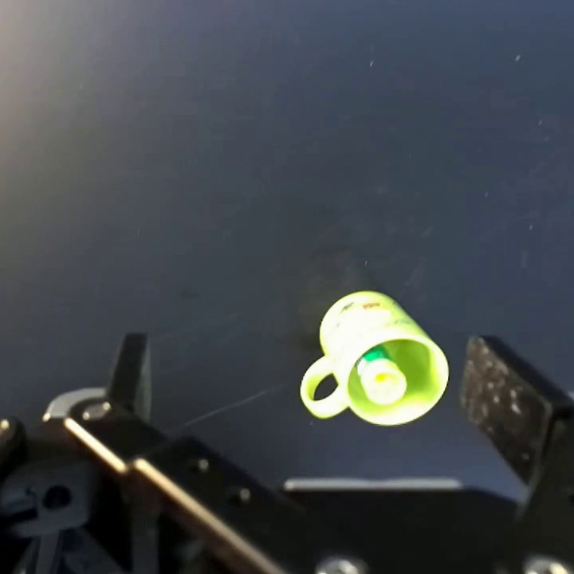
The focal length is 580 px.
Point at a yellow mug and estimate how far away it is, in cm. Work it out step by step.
Position in the image: (387, 363)
Edges: (321, 346), (445, 387)
Size in pixels = √((445 - 321)² + (387 - 346)²) = 131 px
Real size ≈ 11.2 cm
Distance from the camera = focal length · real size / size in pixels = 580 · 11.2 / 131 = 49.6 cm
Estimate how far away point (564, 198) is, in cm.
52.7
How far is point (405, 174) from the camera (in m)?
0.514
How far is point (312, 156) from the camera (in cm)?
50.6
